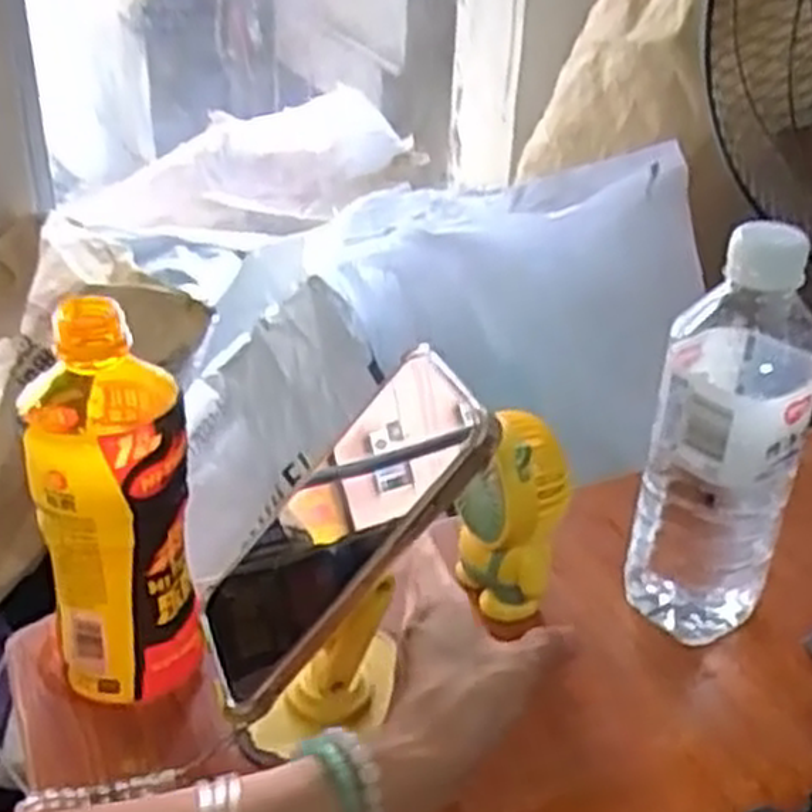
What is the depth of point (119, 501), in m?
0.437
